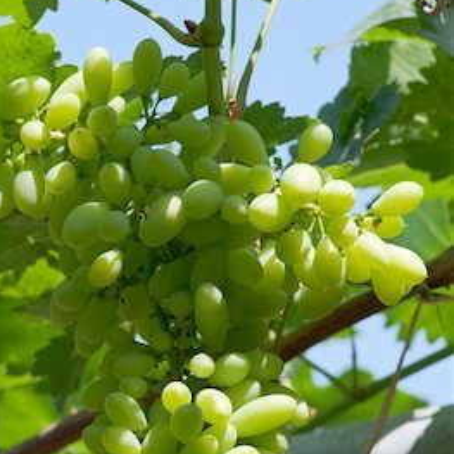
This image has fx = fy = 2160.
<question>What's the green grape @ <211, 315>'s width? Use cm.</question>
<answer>1.2 centimeters</answer>
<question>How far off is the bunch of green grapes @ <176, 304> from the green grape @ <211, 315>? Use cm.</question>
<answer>1.9 centimeters</answer>
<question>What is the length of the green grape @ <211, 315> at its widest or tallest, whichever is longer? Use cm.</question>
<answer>2.5 centimeters</answer>
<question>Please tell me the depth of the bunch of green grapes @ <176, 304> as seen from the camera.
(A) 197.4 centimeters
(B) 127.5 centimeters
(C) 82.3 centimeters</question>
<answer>C</answer>
